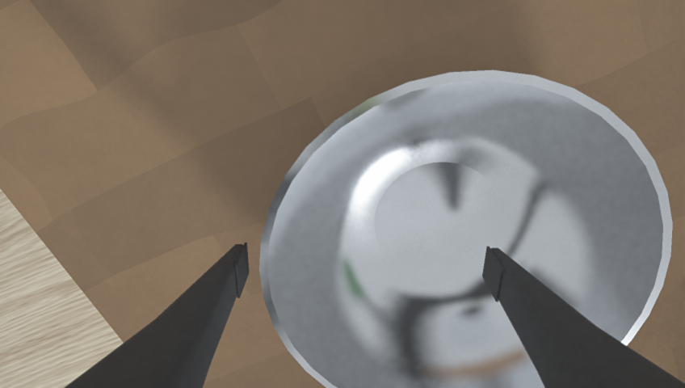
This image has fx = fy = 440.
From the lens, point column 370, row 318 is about 205 millimeters away.
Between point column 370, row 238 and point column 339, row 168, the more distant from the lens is point column 370, row 238.
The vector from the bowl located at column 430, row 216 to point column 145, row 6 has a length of 147 millimeters.
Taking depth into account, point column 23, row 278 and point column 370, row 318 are 1040 millimeters apart.
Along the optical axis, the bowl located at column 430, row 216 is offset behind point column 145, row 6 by 27 millimeters.
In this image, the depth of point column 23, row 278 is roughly 956 millimeters.
